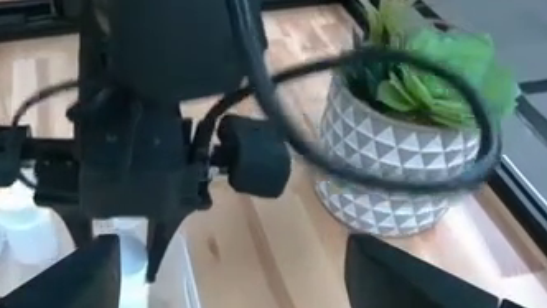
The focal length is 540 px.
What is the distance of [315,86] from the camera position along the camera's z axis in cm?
64.1

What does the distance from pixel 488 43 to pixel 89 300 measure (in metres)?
0.409

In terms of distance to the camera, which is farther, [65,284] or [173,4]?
[173,4]

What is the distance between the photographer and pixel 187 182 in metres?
0.261

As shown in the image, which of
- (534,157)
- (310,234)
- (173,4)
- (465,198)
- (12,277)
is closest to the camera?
(173,4)

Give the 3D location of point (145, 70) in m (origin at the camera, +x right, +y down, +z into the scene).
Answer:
(-0.050, -0.033, 0.206)

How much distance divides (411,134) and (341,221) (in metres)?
0.123

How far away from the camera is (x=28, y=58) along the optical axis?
0.625 metres

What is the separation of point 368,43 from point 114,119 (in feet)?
0.781

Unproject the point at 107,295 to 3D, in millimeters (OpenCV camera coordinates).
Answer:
(-27, 23, 84)

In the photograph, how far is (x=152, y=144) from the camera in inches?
9.76

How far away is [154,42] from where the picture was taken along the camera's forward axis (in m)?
0.203

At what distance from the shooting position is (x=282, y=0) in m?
0.756

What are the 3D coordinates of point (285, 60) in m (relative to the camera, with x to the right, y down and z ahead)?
(0.012, -0.115, 0.675)

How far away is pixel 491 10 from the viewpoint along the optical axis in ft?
8.612

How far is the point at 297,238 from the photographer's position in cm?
48.1

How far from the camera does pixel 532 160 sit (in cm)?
193.4

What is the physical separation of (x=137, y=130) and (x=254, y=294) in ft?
0.750

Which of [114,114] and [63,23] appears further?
[63,23]

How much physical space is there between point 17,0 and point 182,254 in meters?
0.480

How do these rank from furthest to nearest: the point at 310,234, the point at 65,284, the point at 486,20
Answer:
the point at 486,20 → the point at 310,234 → the point at 65,284

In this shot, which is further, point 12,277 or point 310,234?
point 310,234

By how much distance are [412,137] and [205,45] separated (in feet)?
0.782
